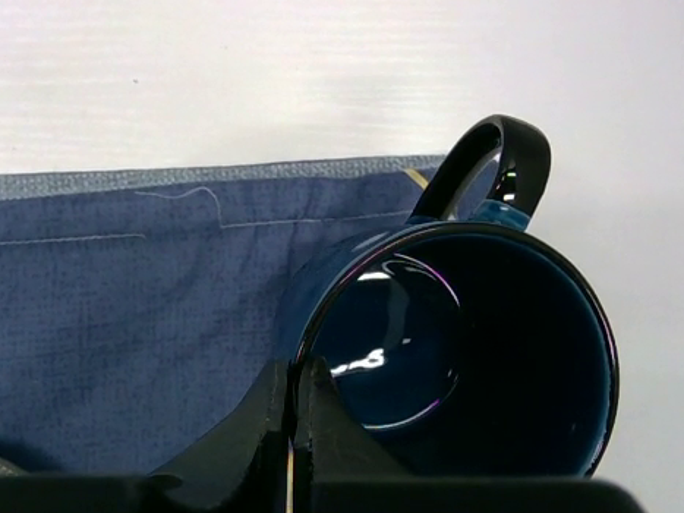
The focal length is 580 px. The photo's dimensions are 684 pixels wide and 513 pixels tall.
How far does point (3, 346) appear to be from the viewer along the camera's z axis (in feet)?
0.72

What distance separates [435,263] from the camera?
0.20 metres

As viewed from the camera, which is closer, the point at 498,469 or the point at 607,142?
the point at 498,469

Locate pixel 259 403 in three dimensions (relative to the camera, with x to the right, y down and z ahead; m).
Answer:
(-0.015, 0.027, 0.106)

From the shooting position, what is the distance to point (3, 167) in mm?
231

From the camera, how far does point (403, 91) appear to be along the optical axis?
26.4cm

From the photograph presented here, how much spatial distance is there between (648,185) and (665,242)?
29mm

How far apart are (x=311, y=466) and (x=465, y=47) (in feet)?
0.78

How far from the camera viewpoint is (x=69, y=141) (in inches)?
9.31

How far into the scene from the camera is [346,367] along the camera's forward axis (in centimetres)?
20.5

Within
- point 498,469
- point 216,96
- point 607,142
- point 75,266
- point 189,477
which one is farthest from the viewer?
point 607,142

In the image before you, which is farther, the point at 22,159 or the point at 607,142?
the point at 607,142

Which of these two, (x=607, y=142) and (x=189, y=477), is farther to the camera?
(x=607, y=142)

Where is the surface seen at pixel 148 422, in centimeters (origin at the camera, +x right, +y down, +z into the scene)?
(-7.9, 6.8, 23.0)

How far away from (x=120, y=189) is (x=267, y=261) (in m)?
0.07

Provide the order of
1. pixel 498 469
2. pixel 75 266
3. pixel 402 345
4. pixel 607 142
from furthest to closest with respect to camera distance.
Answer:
pixel 607 142
pixel 75 266
pixel 402 345
pixel 498 469

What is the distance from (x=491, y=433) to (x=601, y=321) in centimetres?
5.2

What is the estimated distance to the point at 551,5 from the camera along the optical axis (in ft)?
0.92

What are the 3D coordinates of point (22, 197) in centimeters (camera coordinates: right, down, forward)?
(-12.9, -2.4, 23.0)

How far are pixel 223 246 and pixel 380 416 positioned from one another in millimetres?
94

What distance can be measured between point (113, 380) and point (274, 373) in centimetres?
13.1

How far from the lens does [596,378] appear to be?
155 millimetres

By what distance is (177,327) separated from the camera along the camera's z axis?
23.5 cm
